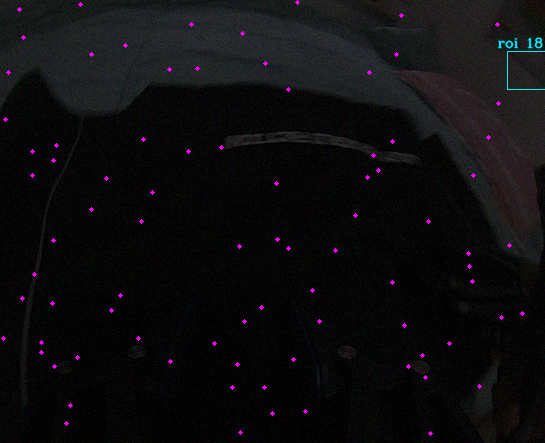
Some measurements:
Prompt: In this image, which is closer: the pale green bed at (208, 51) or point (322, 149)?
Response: Point (322, 149).

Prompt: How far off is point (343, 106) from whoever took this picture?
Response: 7.7 inches.

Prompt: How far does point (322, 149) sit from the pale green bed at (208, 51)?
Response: 14.4 inches.

